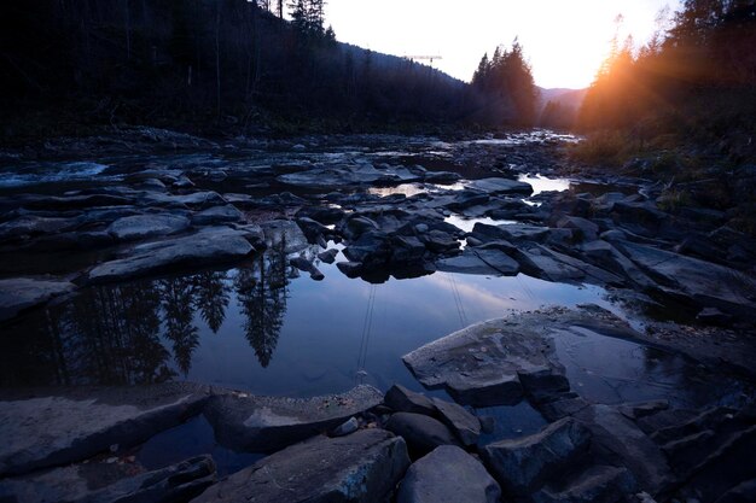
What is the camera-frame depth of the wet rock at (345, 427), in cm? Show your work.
Edge pixels: (331, 435), (358, 418)
Physical size across the view ≈ 24.6 cm
Size in pixels = √((358 - 331)² + (435 - 418)²) = 32 px
Focal length ≈ 380 px
Distance = focal length · physical size / size in pixels = 380 · 24.6 / 32 = 292.1 cm
